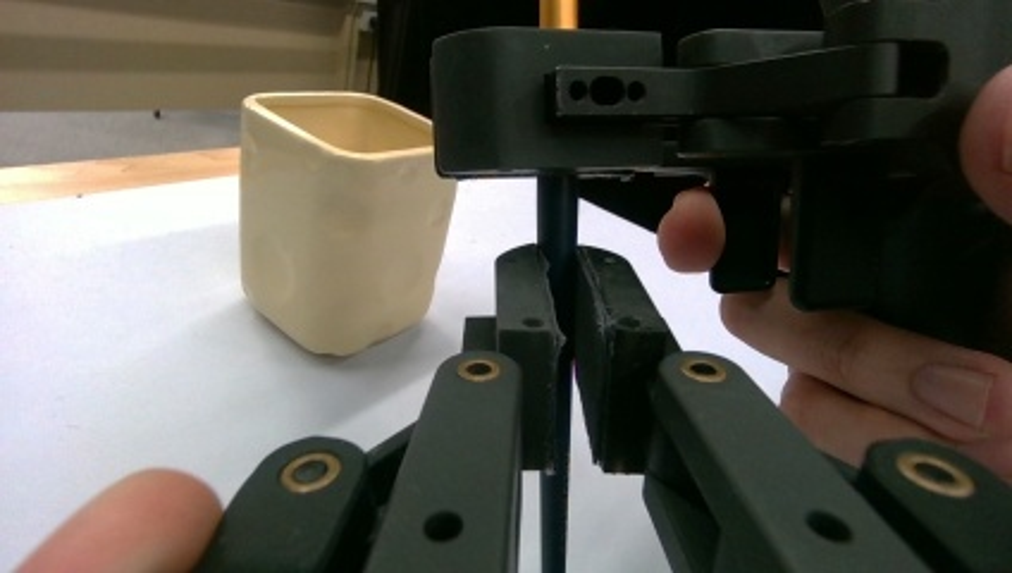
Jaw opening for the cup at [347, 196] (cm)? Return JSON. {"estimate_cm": 10.0}
